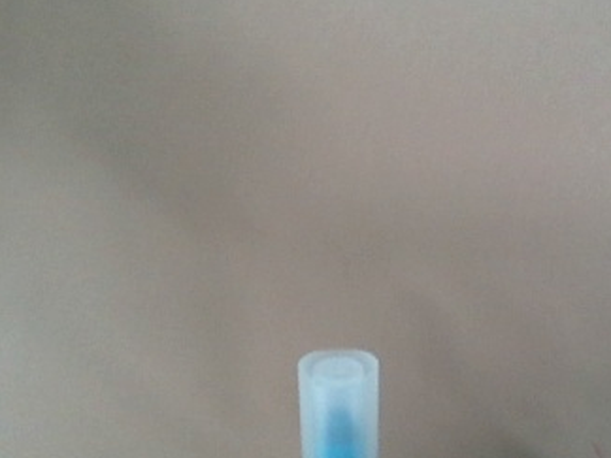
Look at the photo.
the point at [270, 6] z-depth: 27 cm
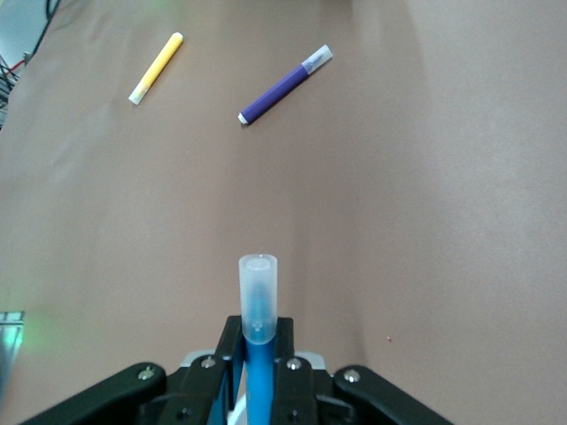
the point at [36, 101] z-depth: 71 cm
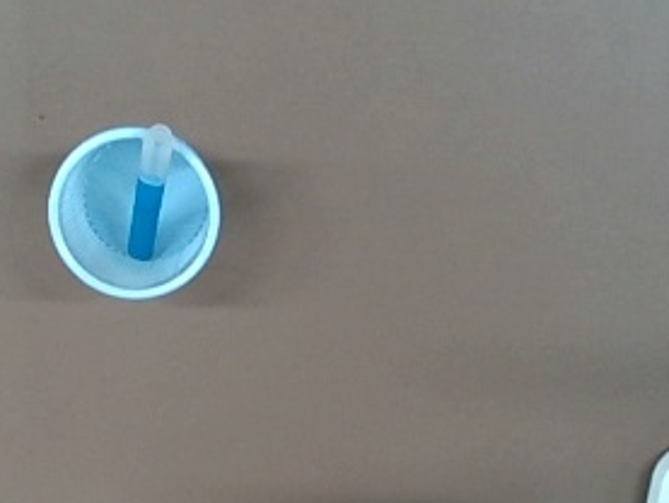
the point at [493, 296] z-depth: 62 cm
